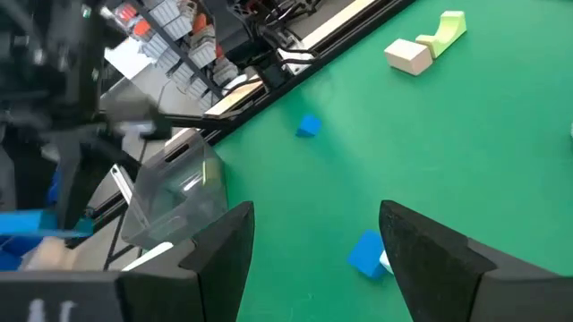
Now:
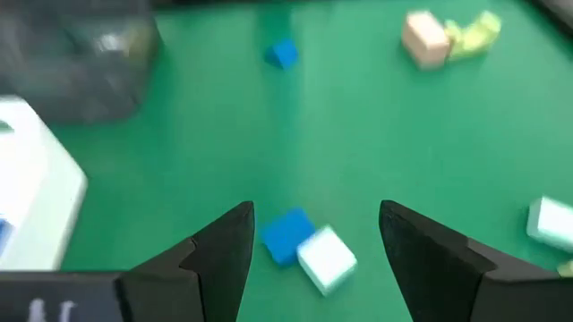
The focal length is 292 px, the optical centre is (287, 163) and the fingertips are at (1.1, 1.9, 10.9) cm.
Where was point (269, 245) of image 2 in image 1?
[359, 266]
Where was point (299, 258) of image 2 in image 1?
[387, 268]
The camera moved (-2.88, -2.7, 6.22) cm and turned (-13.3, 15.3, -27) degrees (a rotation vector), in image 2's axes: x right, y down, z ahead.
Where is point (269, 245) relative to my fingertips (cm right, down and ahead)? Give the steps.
Same point in image 1: (359, 266)
Lens distortion: small
With the camera's turn undone = (359, 266) rotated by (13.3, -15.3, 27) degrees = (245, 198)
Disparity in y = 198 - 245 = -47 px
Pixels from centre = 198 - 163 = 35 px
Depth = (focal length * move down - pixels from centre * move ahead) / disparity = (292 * (-2.7) - 35 * 6.22) / (-47) = (-788.4 - 217.7) / (-47) = -1006.1 / (-47) = 21.4 cm
Right of the camera = (x - centre x) * depth / focal length = (269 - 287) * 21.4 / 292 = -1.3 cm
Down from the camera = (y - centre y) * depth / focal length = (245 - 163) * 21.4 / 292 = 6.0 cm
From the fingertips = (right, down, depth) - fingertips = (-1.3, 6.0, 21.4) - (1.1, 1.9, 10.9) = (-2.4, 4.1, 10.5) cm
Would the fingertips close on that exact spot? no
